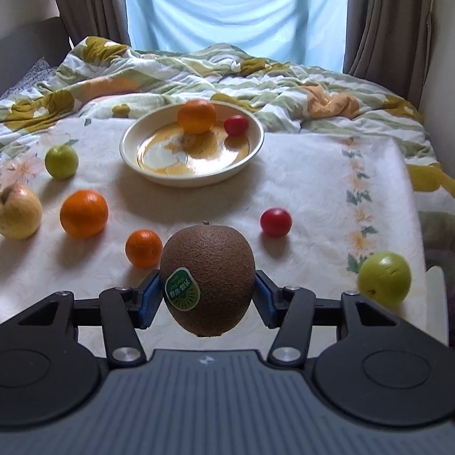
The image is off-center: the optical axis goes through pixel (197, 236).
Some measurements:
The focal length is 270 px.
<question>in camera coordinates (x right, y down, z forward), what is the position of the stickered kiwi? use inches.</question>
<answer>0.0, 1.1, 4.4</answer>
